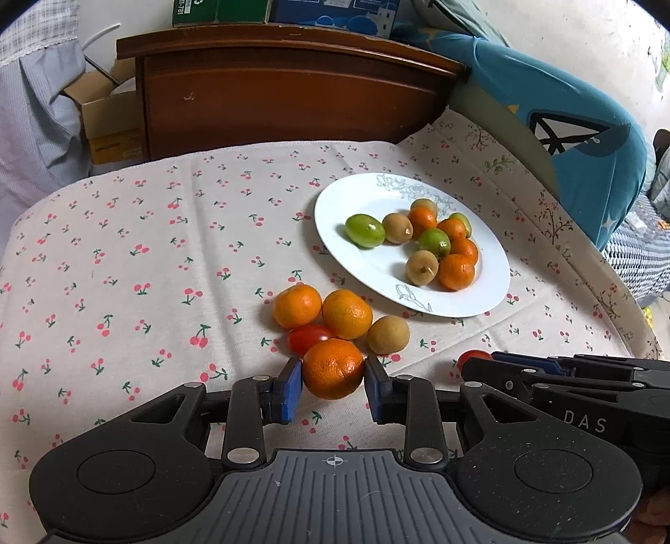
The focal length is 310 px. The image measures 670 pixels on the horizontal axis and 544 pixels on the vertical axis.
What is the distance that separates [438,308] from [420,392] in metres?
0.15

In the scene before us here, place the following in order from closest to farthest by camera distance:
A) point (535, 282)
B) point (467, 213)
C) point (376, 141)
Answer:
1. point (535, 282)
2. point (467, 213)
3. point (376, 141)

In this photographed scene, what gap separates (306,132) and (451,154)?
0.21 m

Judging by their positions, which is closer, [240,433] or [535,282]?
[240,433]

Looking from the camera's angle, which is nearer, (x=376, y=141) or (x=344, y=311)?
(x=344, y=311)

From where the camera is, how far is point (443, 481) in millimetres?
51

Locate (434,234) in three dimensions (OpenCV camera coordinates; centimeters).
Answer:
(8.7, -4.8, 26.4)

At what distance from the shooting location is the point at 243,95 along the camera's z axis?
0.34 metres

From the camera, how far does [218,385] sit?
173mm

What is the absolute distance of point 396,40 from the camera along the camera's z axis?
1.593 ft

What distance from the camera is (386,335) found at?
0.652ft

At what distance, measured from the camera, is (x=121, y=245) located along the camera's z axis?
225 millimetres

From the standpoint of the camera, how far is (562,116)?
0.25 meters

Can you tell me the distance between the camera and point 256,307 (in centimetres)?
21.5

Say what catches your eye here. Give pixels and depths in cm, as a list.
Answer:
- cloth [125,272]: 20.9 cm

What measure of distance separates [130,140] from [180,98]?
205mm

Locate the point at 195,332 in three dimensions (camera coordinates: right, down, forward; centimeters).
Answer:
(-9.3, 2.9, 19.3)

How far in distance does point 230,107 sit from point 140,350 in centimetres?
32.7
